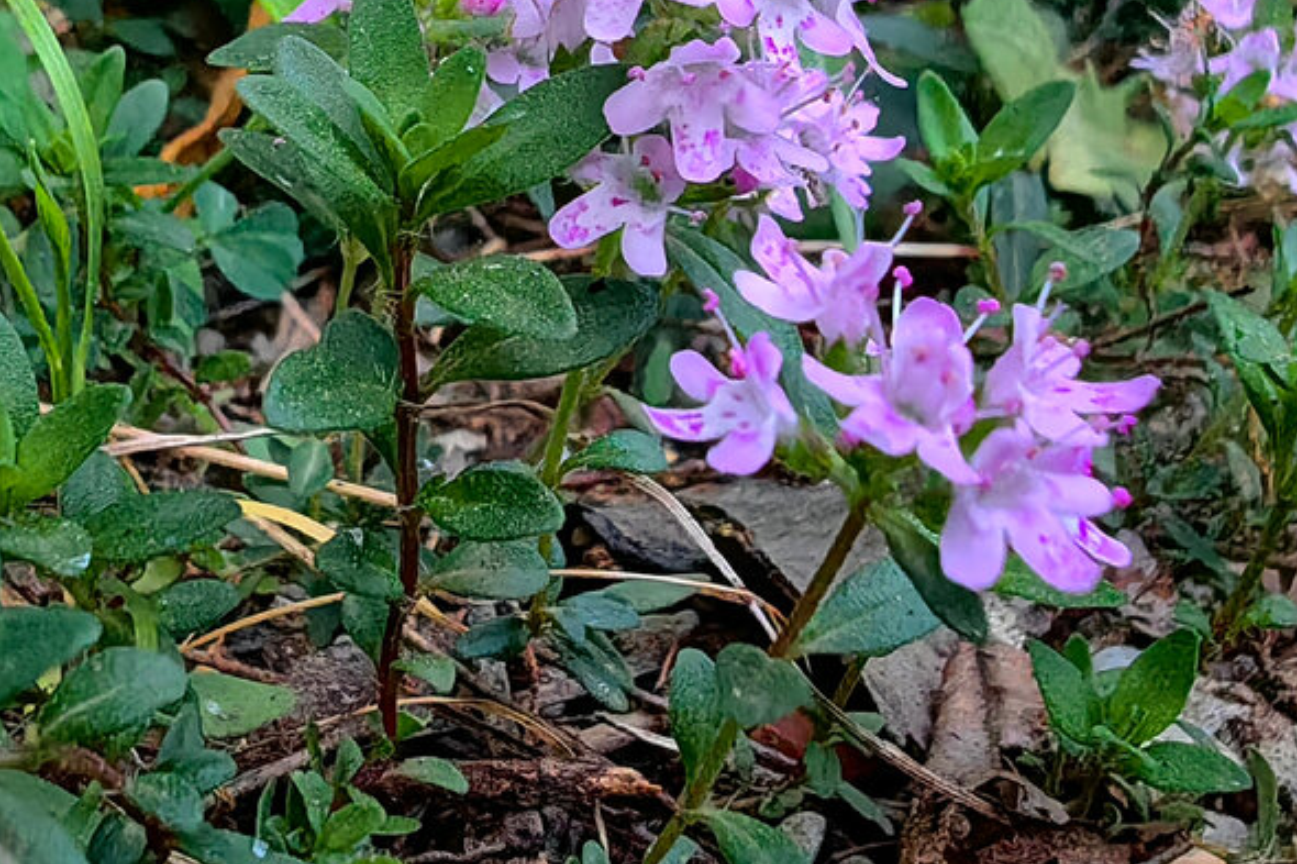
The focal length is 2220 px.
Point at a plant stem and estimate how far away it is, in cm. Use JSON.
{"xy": [401, 495], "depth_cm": 11.4}
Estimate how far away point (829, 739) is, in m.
0.128
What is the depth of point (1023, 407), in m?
0.095
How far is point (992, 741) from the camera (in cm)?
13.5
